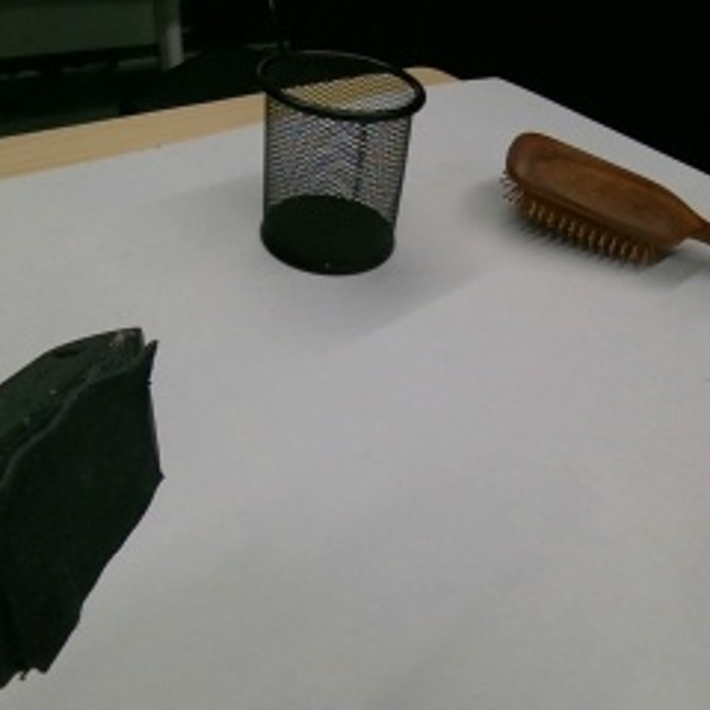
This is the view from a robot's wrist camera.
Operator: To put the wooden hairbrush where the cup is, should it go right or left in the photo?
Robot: left
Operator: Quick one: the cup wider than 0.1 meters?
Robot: No
